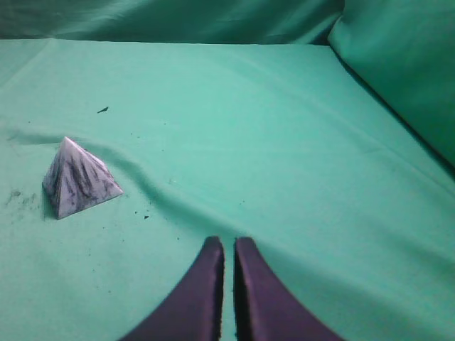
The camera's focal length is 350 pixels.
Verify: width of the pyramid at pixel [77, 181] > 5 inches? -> No
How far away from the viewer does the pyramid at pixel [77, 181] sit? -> Roughly 12.5 inches from the viewpoint.
